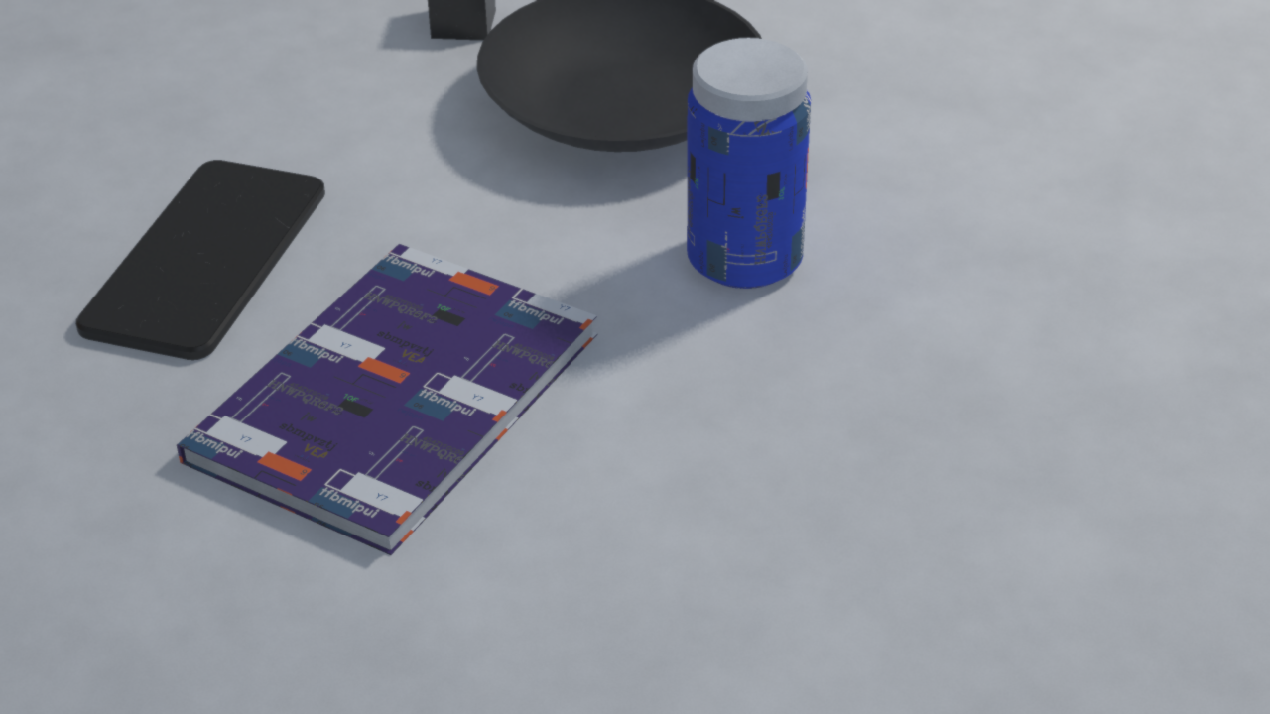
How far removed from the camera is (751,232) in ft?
3.443

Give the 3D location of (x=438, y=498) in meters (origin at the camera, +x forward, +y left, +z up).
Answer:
(0.961, 0.092, -0.066)

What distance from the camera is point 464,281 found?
1068 mm

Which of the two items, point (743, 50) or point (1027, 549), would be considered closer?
point (1027, 549)

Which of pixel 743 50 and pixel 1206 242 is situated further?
pixel 1206 242

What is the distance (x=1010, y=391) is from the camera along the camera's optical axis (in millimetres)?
1016

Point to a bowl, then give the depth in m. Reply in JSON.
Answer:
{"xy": [603, 67], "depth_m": 1.238}

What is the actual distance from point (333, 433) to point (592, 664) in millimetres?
184

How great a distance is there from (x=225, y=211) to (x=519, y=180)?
0.534 feet

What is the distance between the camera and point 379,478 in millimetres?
956

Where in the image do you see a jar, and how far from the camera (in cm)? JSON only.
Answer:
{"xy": [747, 162], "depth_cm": 102.1}

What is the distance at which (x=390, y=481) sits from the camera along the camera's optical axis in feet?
3.131

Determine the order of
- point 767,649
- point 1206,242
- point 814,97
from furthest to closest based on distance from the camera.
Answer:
point 814,97 → point 1206,242 → point 767,649

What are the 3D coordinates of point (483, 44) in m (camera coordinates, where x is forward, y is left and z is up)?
(1.205, 0.088, 0.183)

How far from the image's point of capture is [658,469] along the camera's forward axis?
3.204 feet

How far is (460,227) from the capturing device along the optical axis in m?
1.124

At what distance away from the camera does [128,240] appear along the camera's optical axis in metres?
1.119

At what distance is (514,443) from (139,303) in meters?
0.221

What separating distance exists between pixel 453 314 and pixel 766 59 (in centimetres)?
20.3
